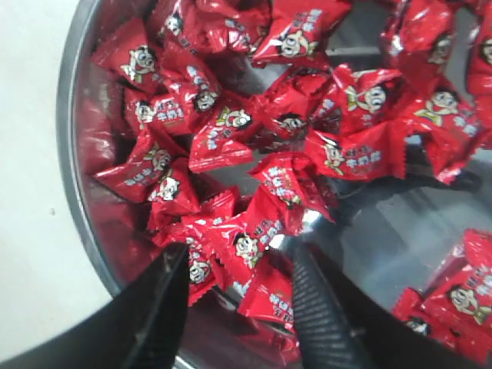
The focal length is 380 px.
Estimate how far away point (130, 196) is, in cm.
18.2
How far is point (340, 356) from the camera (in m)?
0.072
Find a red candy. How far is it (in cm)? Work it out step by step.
Pixel: (131, 180)
Edge pixels: (115, 192), (168, 136)
Size in pixels = sqrt((168 - 115)^2 + (192 - 136)^2) = 77 px
Physical size ≈ 3.6 cm
Distance = focal length * physical size / size in pixels = 380 * 3.6 / 77 = 17.8 cm
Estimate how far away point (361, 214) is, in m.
0.174
